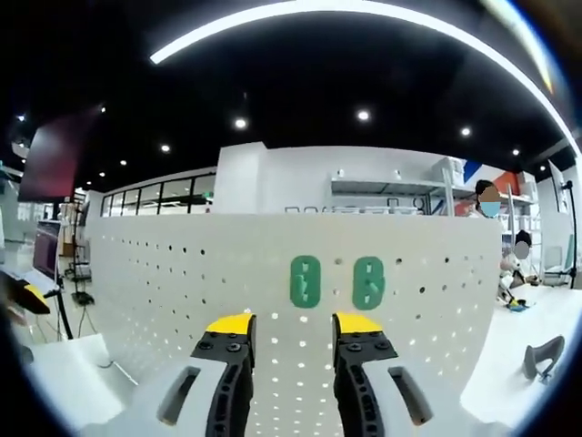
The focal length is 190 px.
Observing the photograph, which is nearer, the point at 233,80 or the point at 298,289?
the point at 298,289

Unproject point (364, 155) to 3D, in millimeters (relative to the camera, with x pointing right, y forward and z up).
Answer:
(1037, 2576, 1036)

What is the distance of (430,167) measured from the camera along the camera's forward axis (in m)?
2.367

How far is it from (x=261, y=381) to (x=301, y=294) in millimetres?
115

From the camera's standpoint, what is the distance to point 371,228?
5.79 inches

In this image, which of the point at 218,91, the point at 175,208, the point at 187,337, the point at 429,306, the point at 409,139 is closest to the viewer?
the point at 429,306

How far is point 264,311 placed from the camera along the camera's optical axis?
15.8cm

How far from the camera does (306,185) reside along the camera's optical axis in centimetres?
266.6

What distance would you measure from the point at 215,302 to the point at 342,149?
2856 millimetres

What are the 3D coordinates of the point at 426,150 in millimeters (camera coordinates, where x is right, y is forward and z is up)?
(2232, 2485, 1255)

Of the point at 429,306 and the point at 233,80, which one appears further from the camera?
the point at 233,80

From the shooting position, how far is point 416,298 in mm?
133

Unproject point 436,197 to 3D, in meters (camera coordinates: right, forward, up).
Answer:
(2.093, 2.250, 0.418)

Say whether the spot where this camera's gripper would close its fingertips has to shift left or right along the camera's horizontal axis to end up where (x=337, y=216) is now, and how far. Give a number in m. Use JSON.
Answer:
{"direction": "right", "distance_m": 0.024}

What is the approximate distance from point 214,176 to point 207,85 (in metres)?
1.959

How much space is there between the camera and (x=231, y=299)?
0.542ft

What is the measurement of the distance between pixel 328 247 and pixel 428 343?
142mm

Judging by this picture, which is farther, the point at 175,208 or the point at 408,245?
the point at 175,208

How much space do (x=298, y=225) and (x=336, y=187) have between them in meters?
2.131

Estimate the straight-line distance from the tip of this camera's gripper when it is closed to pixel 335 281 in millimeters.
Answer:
32

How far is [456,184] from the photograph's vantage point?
176.8 centimetres

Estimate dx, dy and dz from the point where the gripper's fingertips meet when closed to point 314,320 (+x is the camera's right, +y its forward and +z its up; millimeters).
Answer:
(6, 21, -25)

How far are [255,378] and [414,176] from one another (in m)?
3.038

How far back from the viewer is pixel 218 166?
8.817 ft

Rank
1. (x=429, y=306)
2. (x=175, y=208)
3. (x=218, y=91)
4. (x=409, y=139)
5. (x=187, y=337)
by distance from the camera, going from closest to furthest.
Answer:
1. (x=429, y=306)
2. (x=187, y=337)
3. (x=218, y=91)
4. (x=409, y=139)
5. (x=175, y=208)

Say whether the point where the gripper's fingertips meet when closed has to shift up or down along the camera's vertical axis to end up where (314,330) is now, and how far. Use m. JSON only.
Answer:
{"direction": "down", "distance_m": 0.036}

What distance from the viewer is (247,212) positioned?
8.186 feet
